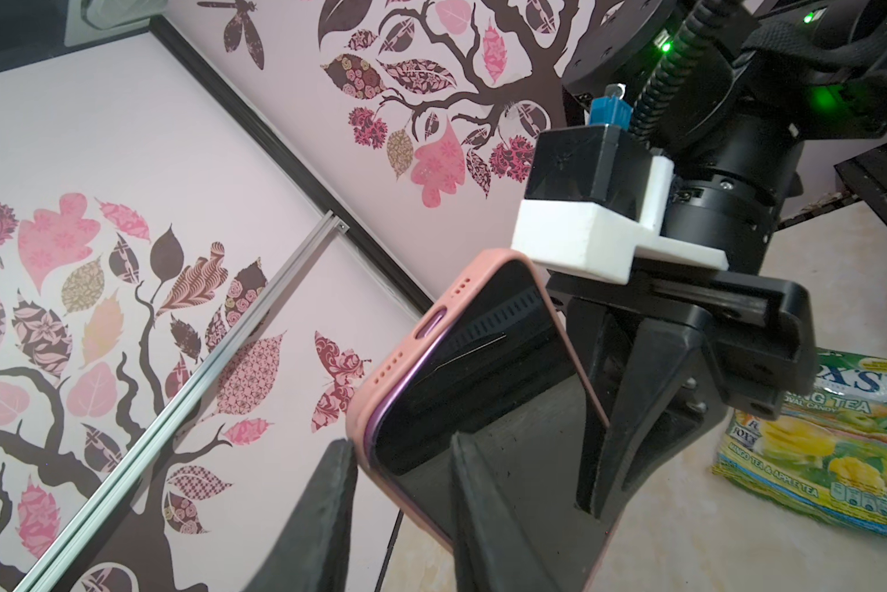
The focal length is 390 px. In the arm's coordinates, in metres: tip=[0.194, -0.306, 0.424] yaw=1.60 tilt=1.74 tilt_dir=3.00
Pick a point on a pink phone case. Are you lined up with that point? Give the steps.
Pink phone case: pixel (377, 393)
Spot straight below the gripper: (393, 463)
Gap right in the picture ≈ 0.005 m, ignoring height (the point only appears left of the landing spot because of the viewpoint)
Gap up in the picture ≈ 0.010 m
Picture right, in the arm's axes = (cos(yaw), sin(yaw)) = (cos(1.60), sin(1.60)) = (-0.029, 1.000)
Picture up, in the arm's axes = (-sin(yaw), cos(yaw)) = (-1.000, -0.029)
Move = gap right × picture right + gap up × picture up = 0.005 × (-0.029, 1.000) + 0.010 × (-1.000, -0.029) = (-0.010, 0.005) m
Target = tip + move = (0.194, -0.306) + (-0.010, 0.005) = (0.184, -0.301) m
Length of the move = √((-0.010)² + 0.005²) = 0.011 m
Lined up (within 0.02 m)? 0.011 < 0.02, so yes
